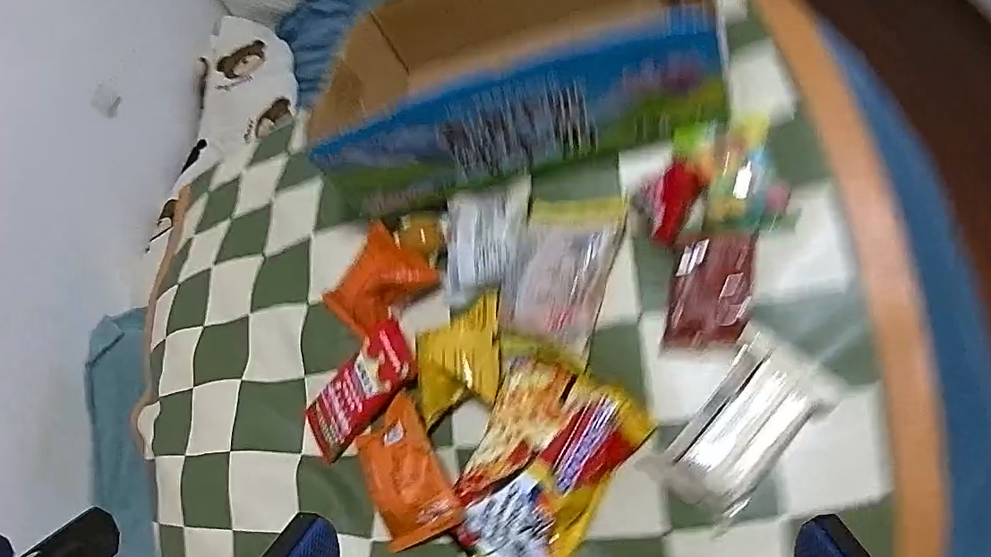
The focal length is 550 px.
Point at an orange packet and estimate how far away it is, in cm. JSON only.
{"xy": [409, 467], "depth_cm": 38.2}
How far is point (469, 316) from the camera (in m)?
0.40
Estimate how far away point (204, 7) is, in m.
1.20
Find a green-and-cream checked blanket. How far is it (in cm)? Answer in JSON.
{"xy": [255, 395], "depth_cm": 45.5}
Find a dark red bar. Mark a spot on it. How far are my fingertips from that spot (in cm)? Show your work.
Where the fingertips would meet: pixel (567, 511), depth ≈ 12.9 cm
Dark red bar: pixel (709, 288), depth ≈ 35.3 cm
Forward = object depth - fingertip depth = 35.3 - 12.9 = 22.4 cm
Right of the fingertips ≈ 9.5 cm
Down from the fingertips ≈ -8.2 cm
Distance = √(forward² + right² + down²) = √(22.4² + 9.5² + (-8.2)²) = 25.7 cm
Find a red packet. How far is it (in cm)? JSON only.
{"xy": [357, 391], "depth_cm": 41.3}
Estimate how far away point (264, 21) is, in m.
1.38
